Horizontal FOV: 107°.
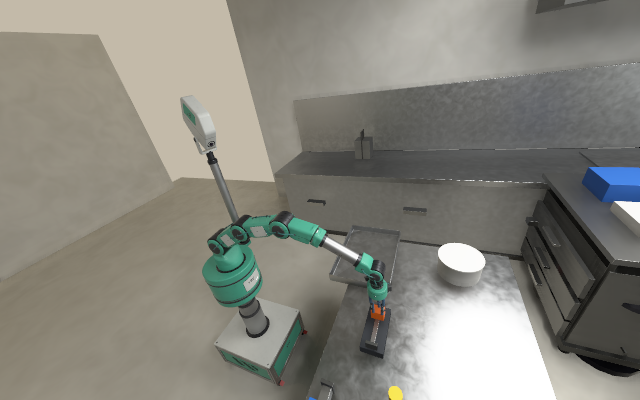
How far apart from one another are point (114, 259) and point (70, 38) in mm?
3908

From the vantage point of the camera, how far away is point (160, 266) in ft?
10.98

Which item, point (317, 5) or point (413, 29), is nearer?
point (413, 29)

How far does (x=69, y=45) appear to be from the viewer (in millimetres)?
4085

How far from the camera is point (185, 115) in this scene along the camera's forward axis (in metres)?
1.33

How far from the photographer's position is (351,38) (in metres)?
2.86

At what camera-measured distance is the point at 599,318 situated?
1.52 meters

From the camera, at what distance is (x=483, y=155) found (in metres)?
2.73

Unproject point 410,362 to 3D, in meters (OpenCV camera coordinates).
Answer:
(0.449, 0.807, 1.174)

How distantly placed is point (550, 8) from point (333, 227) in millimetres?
2871

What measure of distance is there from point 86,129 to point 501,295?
21.093 ft

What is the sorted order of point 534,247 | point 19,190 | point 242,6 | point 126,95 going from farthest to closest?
point 126,95 > point 19,190 > point 242,6 > point 534,247

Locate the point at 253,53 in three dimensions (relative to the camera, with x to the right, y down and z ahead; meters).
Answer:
(-0.961, -2.116, 3.415)

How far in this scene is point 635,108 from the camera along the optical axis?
2.23 m

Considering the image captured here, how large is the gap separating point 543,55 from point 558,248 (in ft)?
6.21

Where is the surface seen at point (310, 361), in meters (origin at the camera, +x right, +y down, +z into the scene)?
(-0.079, 1.349, 1.975)

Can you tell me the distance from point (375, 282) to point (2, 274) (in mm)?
5734

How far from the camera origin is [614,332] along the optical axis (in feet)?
5.01

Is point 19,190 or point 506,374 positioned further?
point 19,190

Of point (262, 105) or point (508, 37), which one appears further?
point (262, 105)

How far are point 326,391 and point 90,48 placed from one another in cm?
647.4

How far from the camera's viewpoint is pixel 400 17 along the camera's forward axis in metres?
2.58

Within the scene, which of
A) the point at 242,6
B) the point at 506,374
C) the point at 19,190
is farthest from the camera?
the point at 19,190
